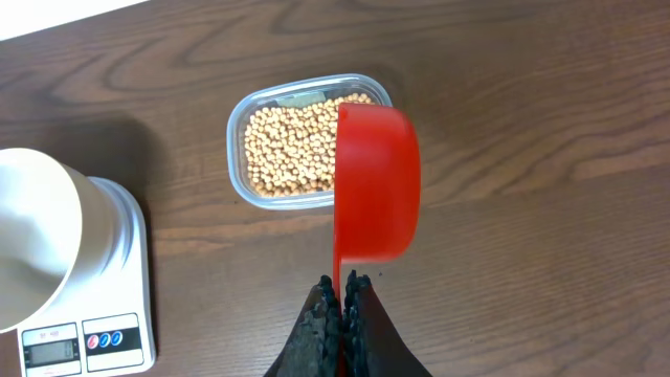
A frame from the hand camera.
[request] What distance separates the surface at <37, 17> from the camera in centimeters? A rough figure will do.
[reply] Approximately 45 cm.
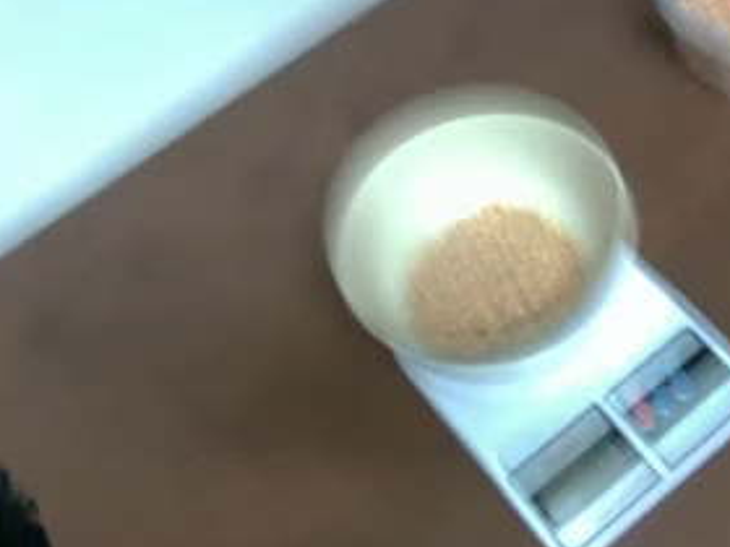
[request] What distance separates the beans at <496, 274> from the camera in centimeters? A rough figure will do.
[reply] Approximately 52 cm.
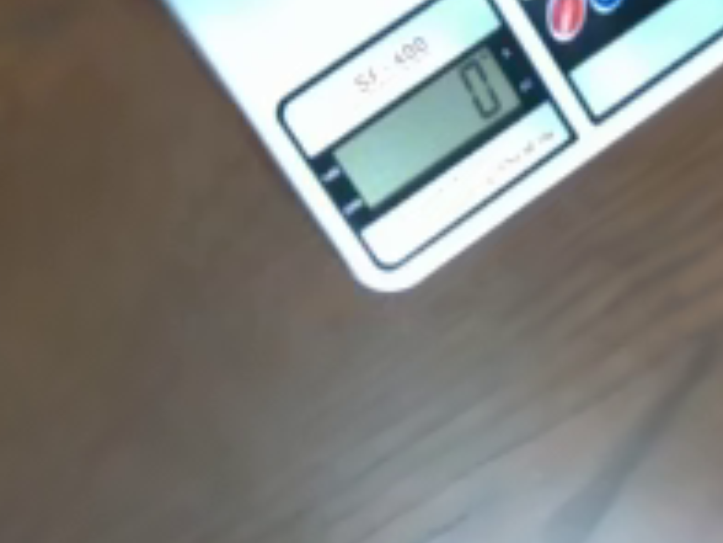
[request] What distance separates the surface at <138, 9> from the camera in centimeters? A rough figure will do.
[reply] Approximately 34 cm.
